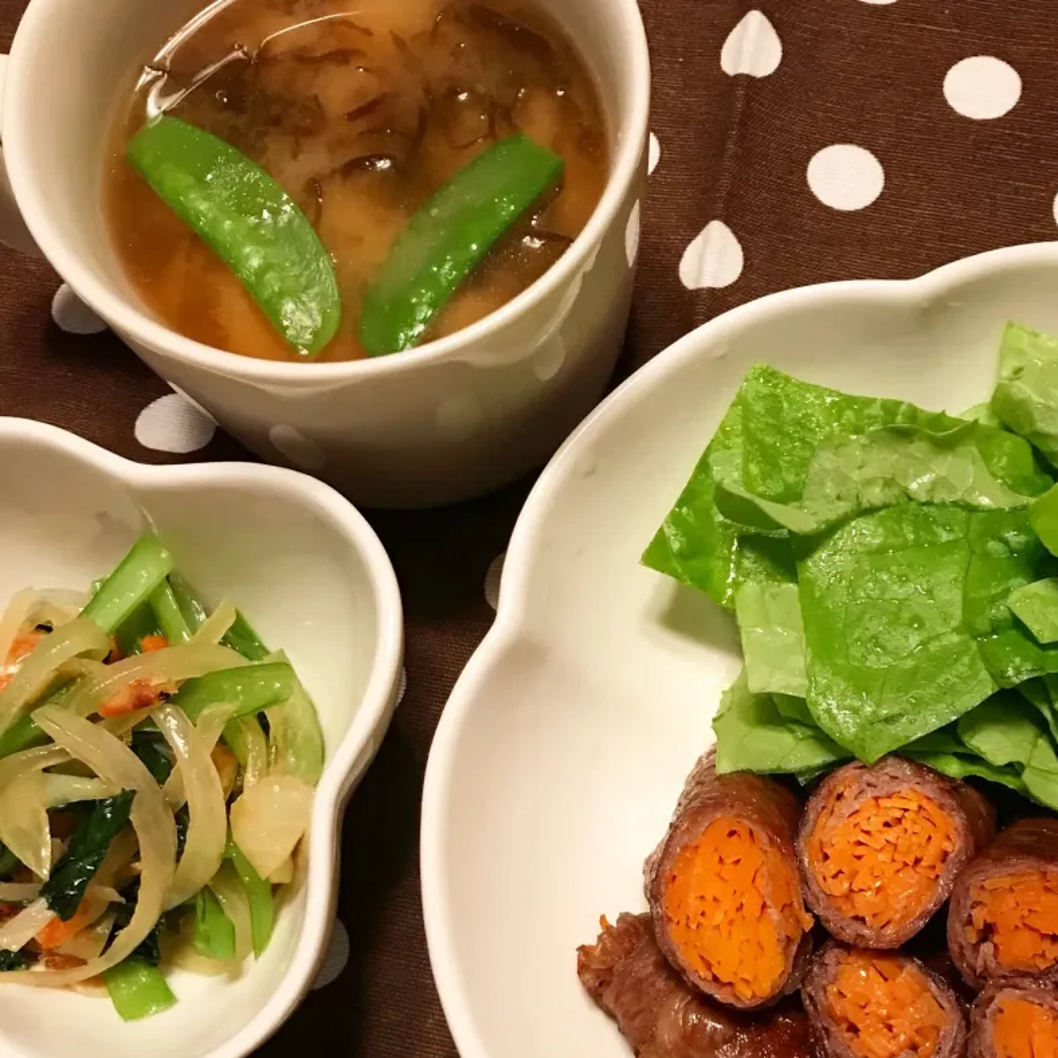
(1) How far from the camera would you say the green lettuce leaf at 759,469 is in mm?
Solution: The camera is 317mm from the green lettuce leaf at 759,469.
